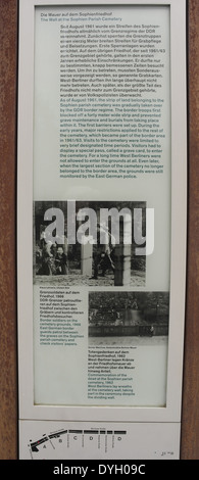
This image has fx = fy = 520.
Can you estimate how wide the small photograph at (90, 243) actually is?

Close to 7.7 inches.

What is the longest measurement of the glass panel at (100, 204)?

I'd put the glass panel at (100, 204) at 27.4 inches.

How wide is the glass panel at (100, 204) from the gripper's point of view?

roughly 9.1 inches

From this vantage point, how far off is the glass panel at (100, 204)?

35.6 inches.

